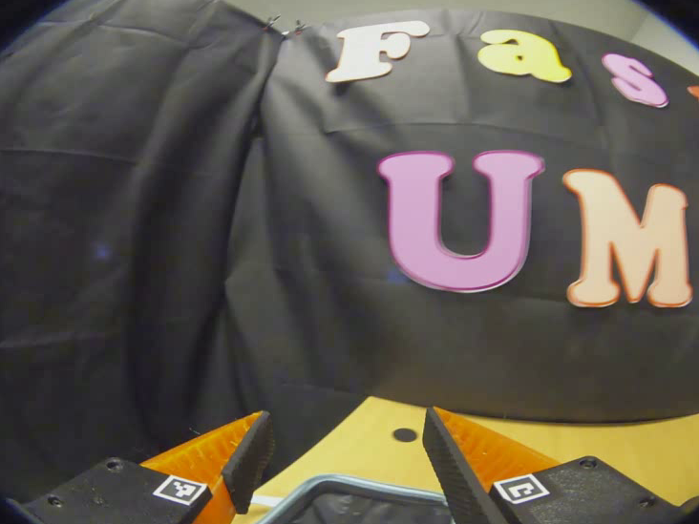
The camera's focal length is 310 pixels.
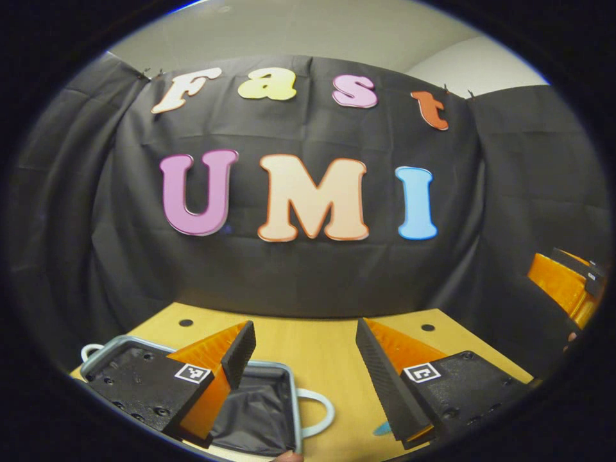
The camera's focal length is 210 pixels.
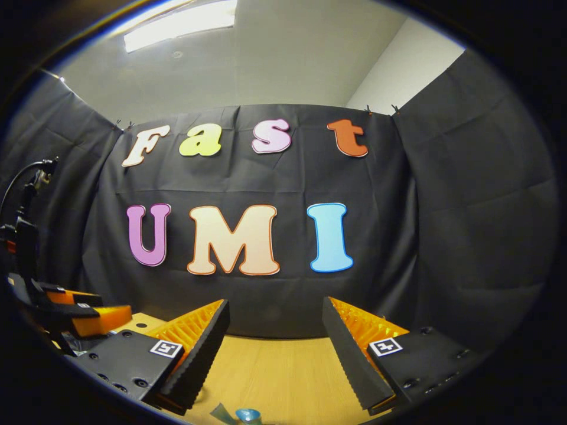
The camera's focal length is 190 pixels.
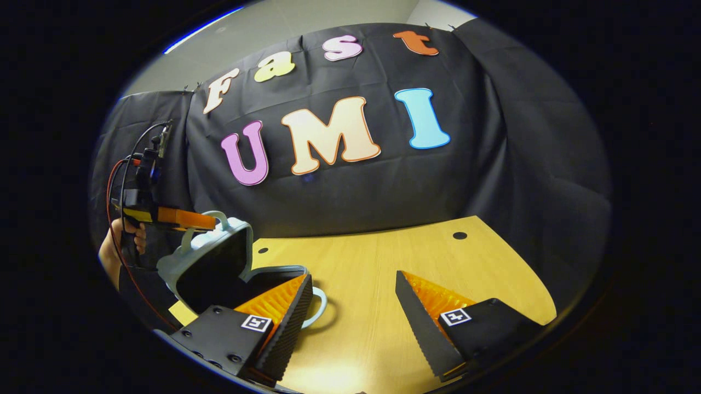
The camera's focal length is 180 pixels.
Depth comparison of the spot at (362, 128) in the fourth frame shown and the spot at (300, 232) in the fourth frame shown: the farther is the spot at (300, 232) in the fourth frame shown.
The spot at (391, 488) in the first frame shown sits 271mm from the camera.
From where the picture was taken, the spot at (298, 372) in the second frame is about 364mm away.
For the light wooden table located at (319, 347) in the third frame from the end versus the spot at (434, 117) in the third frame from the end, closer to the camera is the light wooden table located at (319, 347) in the third frame from the end.
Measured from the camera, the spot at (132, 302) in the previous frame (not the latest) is 600mm away.
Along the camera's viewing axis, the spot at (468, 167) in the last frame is 650mm out.
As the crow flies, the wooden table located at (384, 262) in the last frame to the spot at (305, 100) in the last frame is 799mm.
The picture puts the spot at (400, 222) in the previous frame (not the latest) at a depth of 792mm.
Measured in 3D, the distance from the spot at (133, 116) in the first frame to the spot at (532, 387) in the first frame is 1067mm.
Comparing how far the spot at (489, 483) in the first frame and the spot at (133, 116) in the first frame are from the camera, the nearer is the spot at (489, 483) in the first frame.
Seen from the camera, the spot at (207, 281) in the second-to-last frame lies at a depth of 676mm.
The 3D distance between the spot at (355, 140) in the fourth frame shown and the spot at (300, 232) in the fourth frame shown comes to 538mm.
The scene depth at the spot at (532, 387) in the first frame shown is 496mm.
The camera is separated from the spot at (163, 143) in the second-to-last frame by 846mm.
